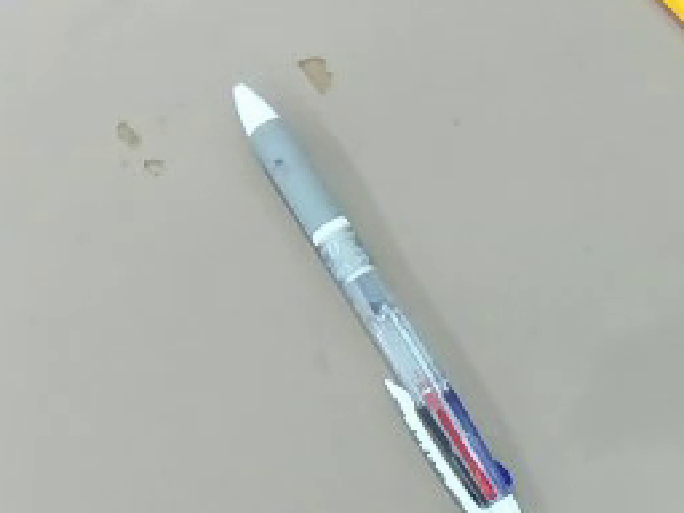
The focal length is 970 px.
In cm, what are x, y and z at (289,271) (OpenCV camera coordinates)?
(-1.4, 0.4, 26.5)

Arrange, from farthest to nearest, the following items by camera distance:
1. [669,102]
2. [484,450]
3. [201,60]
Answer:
[201,60] > [669,102] > [484,450]

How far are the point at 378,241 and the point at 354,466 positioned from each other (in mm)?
61

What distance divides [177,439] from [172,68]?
0.364ft

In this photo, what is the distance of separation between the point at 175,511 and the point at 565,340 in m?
0.114

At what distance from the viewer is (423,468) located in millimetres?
245

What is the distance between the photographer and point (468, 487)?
0.238 metres

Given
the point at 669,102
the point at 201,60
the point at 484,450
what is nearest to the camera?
the point at 484,450

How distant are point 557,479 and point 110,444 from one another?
0.399 ft

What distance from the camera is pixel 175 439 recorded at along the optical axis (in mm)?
258

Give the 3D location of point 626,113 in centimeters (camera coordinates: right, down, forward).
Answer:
(7.8, -4.1, 26.0)

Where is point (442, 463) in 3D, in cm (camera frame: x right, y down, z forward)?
(2.5, 5.2, 24.2)

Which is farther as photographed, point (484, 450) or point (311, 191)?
point (311, 191)

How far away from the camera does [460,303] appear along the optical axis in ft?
0.833

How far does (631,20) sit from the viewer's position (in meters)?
0.267

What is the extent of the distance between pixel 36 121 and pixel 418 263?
5.04 inches

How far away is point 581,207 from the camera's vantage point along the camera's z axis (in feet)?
0.837

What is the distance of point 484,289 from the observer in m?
0.254

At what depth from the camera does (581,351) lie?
9.65 inches

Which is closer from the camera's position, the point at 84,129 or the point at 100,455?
the point at 100,455

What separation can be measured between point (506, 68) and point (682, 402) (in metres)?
0.104

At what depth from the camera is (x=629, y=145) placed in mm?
257
